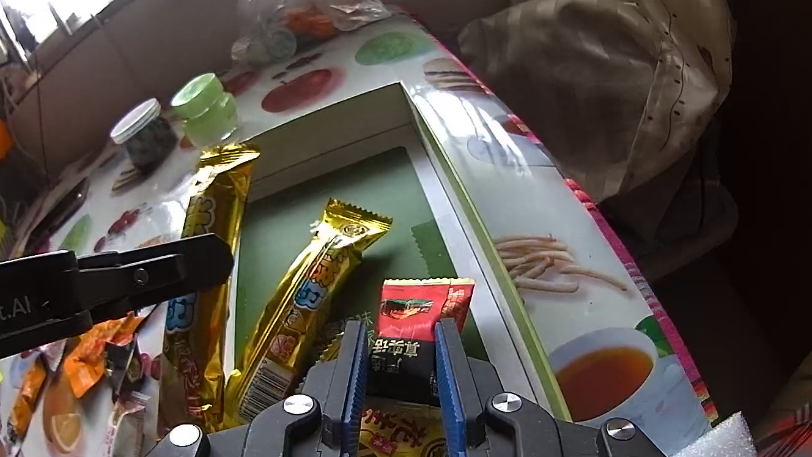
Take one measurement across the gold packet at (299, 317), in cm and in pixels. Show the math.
True size ≈ 2.5 cm
Endpoints: (270, 300), (320, 329)
Size in pixels = √((320 - 270)² + (329 - 300)²) = 58 px
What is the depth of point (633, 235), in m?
0.508
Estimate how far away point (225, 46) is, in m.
0.527
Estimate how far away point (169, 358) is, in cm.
11.1
